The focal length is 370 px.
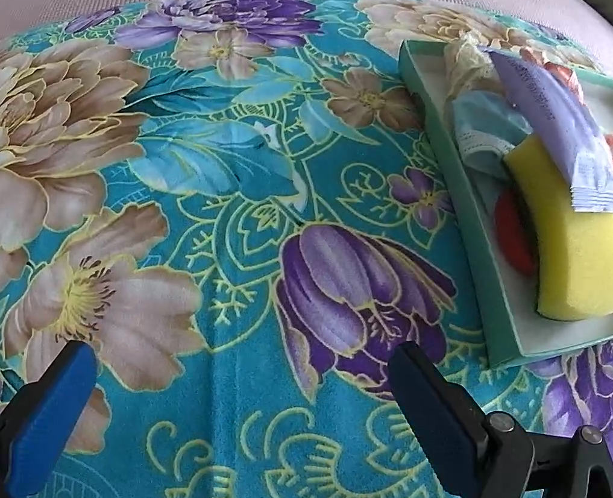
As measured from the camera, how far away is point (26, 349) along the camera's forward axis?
14.4 cm

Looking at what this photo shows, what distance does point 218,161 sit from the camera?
20.9 cm

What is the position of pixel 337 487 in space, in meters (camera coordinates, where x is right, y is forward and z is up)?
(0.017, 0.133, -0.099)

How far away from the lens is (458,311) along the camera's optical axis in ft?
0.580

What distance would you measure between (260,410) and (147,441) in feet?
0.168

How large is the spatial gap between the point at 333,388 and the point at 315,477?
40 mm

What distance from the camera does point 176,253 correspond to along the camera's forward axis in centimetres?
18.0

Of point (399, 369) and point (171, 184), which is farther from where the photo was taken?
point (171, 184)

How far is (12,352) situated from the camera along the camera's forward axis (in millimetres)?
142

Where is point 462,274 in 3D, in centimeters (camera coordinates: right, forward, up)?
(8.5, 18.7, -1.4)

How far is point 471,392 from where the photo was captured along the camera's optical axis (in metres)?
0.155

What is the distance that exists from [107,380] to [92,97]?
218 millimetres

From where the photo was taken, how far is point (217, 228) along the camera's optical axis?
0.189 meters

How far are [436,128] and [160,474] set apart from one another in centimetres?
23.4

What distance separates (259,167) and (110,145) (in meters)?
0.102

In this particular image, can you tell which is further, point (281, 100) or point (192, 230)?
point (281, 100)

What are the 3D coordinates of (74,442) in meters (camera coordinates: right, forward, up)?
(-0.100, 0.126, -0.090)

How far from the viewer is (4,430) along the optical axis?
2.14 inches

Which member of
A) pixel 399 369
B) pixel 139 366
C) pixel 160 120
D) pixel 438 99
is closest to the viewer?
pixel 399 369

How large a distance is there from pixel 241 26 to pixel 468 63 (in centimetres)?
20.4

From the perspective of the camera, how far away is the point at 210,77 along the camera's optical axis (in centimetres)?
25.3

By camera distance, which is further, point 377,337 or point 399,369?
point 377,337

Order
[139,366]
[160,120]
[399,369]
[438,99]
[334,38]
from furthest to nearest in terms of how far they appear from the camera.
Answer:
[334,38], [438,99], [160,120], [139,366], [399,369]
